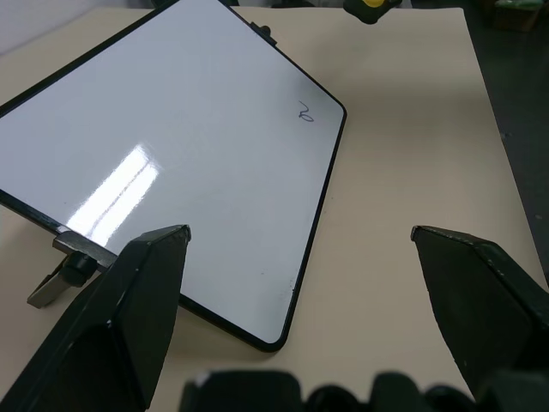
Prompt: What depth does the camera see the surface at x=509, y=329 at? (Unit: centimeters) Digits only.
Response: 6.2

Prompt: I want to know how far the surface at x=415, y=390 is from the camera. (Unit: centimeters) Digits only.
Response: 5.3

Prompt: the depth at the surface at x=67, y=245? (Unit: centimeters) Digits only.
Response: 16.4

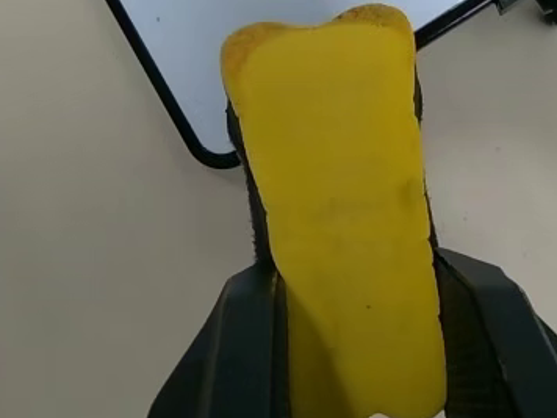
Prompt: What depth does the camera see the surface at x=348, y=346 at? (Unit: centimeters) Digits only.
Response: 8.4

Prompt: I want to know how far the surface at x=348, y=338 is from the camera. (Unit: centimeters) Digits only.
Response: 8.4

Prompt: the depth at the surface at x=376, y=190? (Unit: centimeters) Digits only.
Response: 8.4

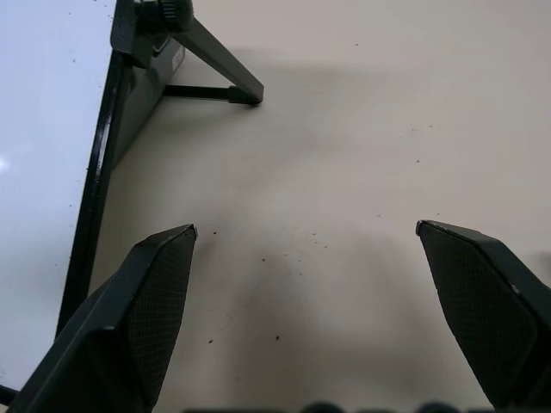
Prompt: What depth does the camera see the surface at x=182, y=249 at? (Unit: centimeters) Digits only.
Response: 8.9

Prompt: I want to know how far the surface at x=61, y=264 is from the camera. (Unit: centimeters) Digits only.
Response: 9.3

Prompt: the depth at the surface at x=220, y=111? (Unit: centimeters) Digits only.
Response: 16.9

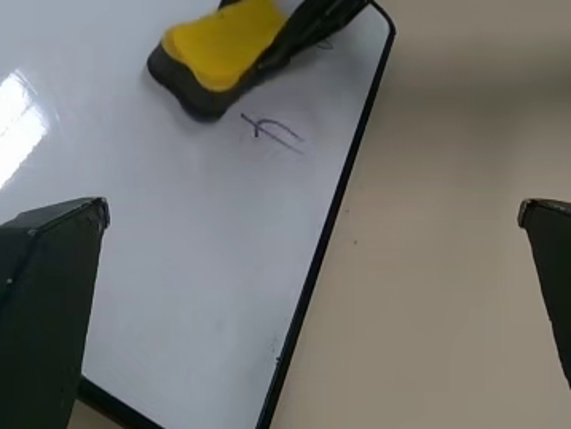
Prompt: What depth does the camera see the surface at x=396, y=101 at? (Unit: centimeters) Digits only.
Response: 35.2

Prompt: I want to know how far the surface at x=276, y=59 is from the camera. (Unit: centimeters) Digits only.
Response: 27.6

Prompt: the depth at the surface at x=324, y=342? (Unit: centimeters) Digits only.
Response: 24.9

